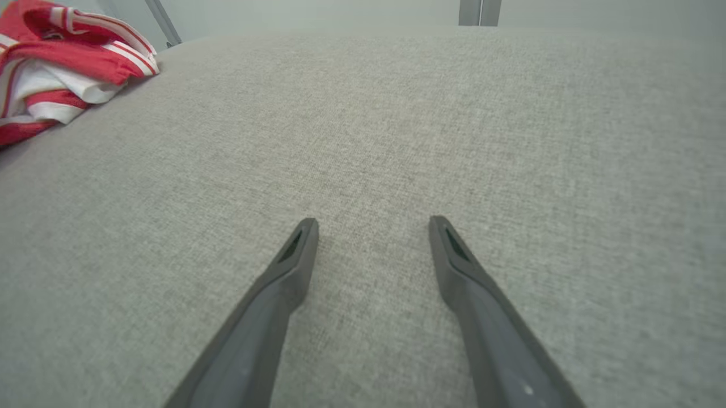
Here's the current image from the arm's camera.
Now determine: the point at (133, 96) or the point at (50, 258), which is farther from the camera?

The point at (133, 96)

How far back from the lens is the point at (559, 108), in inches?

5 in

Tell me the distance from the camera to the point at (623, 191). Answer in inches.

4 in

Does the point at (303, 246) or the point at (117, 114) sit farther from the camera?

The point at (117, 114)

